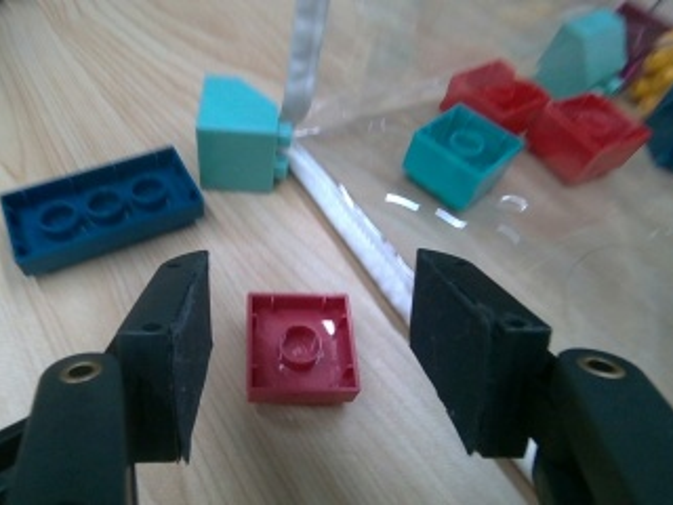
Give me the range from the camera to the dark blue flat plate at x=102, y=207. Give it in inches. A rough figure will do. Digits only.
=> 7
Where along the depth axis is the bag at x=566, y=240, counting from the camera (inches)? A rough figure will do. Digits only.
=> 7
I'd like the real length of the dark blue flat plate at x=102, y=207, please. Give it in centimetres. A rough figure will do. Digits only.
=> 6
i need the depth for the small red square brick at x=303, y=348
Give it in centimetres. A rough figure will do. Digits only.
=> 14
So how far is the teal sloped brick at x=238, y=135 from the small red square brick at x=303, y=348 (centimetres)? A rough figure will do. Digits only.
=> 8
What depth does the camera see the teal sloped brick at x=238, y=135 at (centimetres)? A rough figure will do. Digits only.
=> 16
